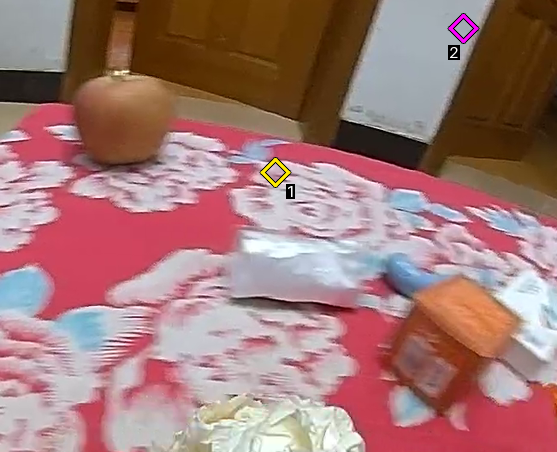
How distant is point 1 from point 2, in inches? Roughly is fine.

about 62 inches

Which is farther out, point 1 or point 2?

point 2

